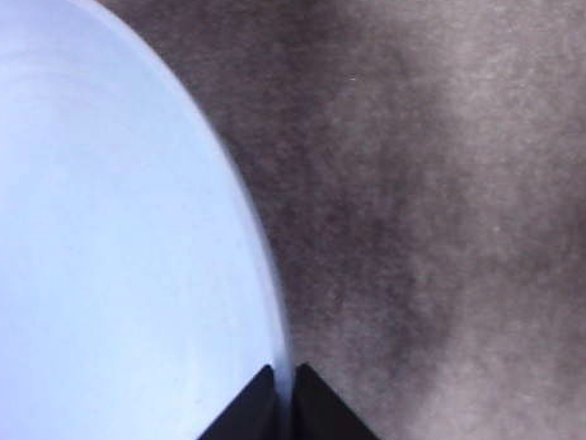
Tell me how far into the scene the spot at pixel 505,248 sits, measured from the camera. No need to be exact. 0.15 meters
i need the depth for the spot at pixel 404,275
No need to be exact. 0.16 meters
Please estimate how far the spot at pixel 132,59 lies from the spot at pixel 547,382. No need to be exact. 0.13 meters
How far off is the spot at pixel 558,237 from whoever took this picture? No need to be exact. 0.14 meters
